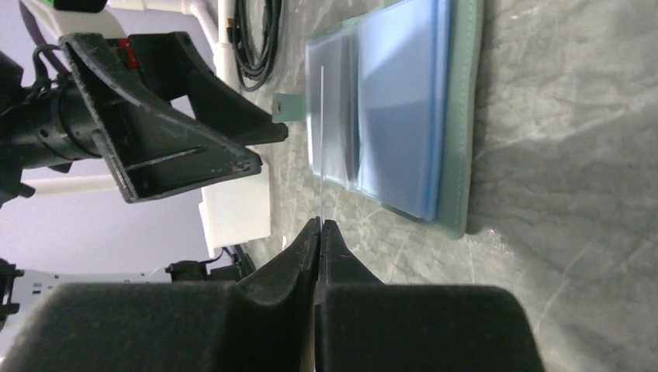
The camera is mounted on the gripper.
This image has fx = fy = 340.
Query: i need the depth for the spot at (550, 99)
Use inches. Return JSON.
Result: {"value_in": 4.1}
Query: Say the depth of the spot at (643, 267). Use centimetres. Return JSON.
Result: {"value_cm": 8.7}
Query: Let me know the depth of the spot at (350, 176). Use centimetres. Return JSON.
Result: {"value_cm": 20.8}
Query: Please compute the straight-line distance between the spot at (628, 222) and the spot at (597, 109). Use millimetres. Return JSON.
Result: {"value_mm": 31}
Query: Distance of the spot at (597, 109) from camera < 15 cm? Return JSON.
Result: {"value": true}
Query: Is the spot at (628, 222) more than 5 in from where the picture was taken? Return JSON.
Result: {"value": false}
